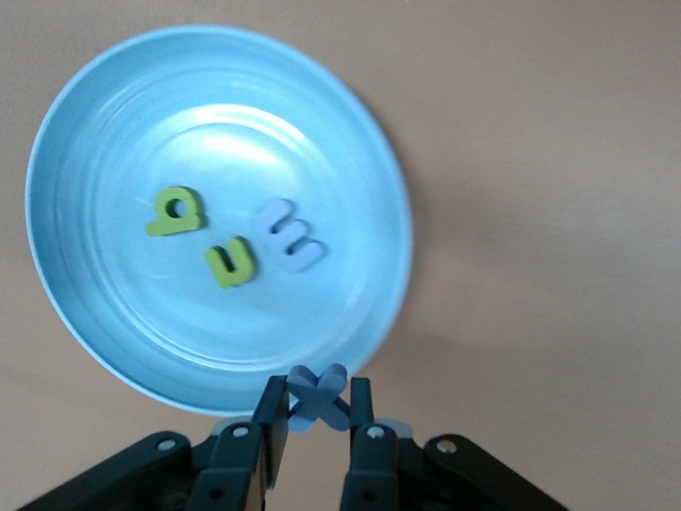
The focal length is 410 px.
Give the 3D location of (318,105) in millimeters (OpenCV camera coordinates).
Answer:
(-12, -74, 197)

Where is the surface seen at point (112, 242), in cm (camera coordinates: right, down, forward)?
(-13.2, -1.0, 23.3)

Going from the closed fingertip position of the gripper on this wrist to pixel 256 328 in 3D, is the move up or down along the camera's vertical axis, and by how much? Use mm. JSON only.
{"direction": "up", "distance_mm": 23}

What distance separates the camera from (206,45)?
18.8 cm

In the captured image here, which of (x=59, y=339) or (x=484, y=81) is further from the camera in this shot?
(x=59, y=339)

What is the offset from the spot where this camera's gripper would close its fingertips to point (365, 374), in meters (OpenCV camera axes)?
(0.023, 0.006, 0.082)

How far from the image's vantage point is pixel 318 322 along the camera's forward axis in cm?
23.3

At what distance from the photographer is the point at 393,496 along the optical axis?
0.085m

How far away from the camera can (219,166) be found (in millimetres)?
218

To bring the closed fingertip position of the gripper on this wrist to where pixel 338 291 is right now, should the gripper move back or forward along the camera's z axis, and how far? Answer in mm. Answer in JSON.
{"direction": "forward", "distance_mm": 63}

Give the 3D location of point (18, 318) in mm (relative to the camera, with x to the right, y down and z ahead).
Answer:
(-206, 37, 259)

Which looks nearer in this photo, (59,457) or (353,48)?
(353,48)

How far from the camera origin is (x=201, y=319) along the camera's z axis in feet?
0.792

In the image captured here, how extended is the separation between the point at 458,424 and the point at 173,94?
0.244 m

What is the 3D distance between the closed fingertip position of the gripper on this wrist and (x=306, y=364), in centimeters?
7.1

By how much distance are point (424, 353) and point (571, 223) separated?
10.7cm

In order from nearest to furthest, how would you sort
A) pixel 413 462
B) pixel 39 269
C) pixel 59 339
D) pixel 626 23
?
pixel 413 462 → pixel 626 23 → pixel 39 269 → pixel 59 339

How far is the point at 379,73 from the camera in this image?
0.669ft

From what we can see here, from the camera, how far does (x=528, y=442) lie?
24.8 cm

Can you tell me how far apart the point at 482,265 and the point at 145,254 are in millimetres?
189

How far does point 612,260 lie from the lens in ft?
0.710

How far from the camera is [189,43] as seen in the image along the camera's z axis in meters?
0.188

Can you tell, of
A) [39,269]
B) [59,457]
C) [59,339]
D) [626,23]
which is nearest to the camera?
[626,23]

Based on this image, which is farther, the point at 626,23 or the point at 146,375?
the point at 146,375

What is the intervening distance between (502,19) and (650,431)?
242 mm

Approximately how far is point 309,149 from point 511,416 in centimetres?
19.4

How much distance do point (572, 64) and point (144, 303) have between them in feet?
0.855
